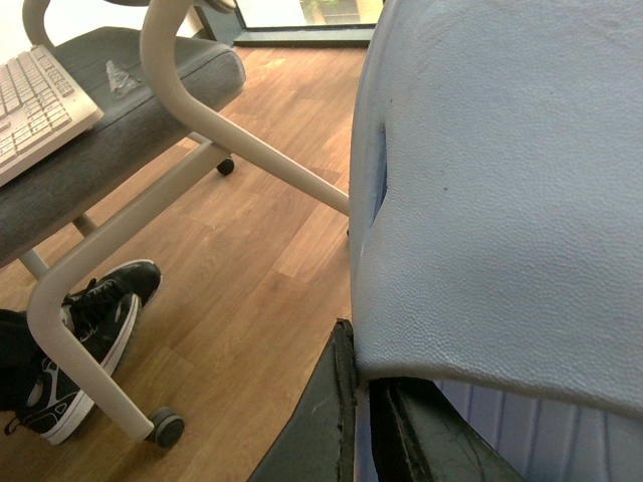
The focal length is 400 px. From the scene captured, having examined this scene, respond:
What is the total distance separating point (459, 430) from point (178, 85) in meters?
0.433

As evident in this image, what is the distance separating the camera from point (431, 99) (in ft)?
0.249

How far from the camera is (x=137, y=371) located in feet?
2.682

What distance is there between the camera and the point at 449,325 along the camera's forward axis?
6.4 cm

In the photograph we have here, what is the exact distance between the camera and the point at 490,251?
62mm

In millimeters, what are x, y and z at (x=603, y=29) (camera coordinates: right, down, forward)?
(45, -34, 63)

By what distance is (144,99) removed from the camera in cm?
43.2

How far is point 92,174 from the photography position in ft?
1.362

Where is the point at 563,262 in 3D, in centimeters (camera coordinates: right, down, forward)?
(3.5, 0.2, 5.7)

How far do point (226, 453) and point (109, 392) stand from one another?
0.715ft

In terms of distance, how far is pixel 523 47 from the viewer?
0.068 m

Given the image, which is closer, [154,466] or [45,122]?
[45,122]

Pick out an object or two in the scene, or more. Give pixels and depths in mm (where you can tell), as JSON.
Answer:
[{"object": "keyboard", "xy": [35, 95]}, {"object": "slide", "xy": [502, 180], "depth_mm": 63}, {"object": "grey seat", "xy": [151, 101], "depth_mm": 434}, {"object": "caster", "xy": [166, 428], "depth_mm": 640}]

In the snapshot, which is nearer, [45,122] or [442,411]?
[442,411]

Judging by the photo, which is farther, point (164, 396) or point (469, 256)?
point (164, 396)

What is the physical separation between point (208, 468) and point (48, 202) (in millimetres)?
478

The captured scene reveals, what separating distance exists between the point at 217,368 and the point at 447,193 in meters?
0.757

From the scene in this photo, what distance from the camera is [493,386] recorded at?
0.197 ft
